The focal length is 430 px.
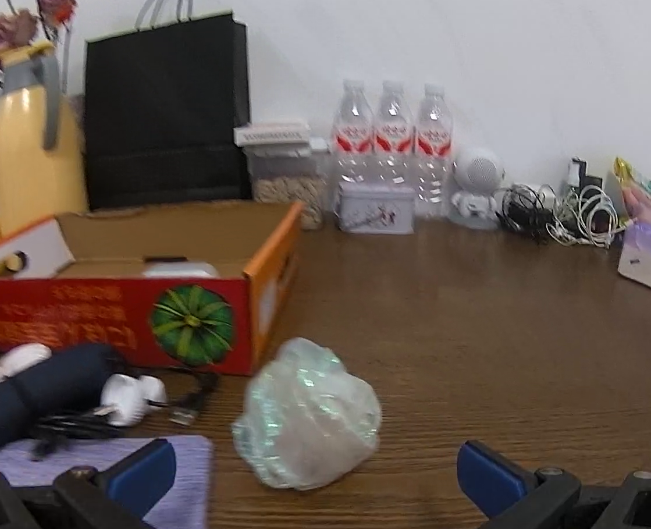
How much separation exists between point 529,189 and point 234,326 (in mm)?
578

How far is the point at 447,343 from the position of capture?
321 mm

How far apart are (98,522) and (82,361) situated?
0.191 meters

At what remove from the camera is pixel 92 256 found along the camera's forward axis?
502 mm

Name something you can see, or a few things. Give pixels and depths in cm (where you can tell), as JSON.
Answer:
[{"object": "crinkled wrap ball", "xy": [309, 416], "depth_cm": 17.0}, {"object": "purple cloth", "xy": [178, 480]}]

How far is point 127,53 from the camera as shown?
0.557 m

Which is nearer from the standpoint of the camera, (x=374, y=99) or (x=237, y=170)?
(x=237, y=170)

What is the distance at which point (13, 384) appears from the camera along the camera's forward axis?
7.44 inches

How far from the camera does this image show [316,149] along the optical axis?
1.855ft

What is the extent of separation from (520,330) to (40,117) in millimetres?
602

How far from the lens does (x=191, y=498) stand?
0.560 feet

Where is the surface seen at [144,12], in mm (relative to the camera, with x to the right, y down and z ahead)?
(-305, -457, 619)

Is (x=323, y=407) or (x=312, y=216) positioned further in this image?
(x=312, y=216)

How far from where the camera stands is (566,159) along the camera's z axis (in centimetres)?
69.5

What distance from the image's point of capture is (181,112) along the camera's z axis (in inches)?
22.87

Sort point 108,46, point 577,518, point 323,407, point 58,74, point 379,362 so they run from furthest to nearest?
point 108,46, point 58,74, point 379,362, point 323,407, point 577,518

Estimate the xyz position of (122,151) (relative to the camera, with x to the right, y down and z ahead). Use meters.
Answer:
(-0.307, -0.184, 0.601)

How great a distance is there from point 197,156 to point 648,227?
0.647 metres
